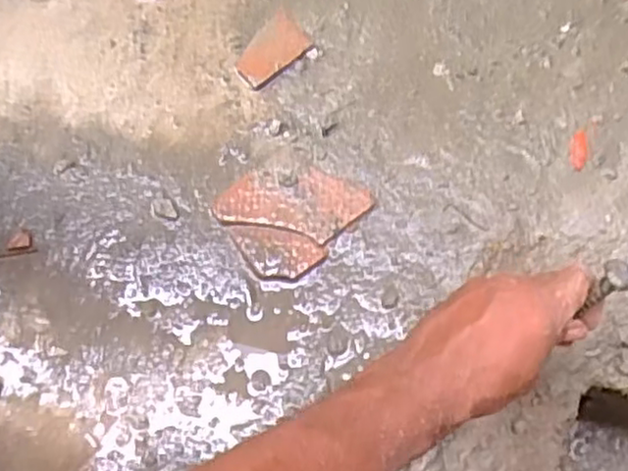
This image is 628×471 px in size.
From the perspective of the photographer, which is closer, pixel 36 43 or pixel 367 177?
pixel 367 177

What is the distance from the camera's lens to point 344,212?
578 mm

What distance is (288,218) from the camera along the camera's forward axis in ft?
1.885

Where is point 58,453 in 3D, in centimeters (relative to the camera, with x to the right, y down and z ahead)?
(-19.3, 16.5, 51.5)

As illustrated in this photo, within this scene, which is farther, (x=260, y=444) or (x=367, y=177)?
(x=367, y=177)

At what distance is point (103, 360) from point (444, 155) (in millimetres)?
332

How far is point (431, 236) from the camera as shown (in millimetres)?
572

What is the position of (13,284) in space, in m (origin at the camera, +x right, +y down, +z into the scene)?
(-0.248, 0.040, 0.563)

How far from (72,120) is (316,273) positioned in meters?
0.266

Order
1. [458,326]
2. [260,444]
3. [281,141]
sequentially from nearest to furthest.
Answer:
[260,444] → [458,326] → [281,141]

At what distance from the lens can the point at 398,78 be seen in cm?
62.6

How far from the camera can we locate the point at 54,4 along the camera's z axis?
2.198ft

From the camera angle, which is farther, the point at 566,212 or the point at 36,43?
the point at 36,43

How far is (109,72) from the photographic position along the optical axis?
64.0 centimetres

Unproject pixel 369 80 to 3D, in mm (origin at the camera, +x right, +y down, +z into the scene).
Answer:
(51, -141, 626)

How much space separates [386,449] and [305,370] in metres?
0.187

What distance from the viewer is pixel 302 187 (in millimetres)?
583

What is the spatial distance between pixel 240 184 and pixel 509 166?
23.2cm

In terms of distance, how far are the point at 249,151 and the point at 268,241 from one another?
87mm

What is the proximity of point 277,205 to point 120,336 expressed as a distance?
0.166 m

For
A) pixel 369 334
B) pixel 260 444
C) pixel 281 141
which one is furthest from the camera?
pixel 281 141

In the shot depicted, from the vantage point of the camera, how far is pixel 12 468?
0.514 metres

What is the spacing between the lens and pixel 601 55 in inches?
24.59
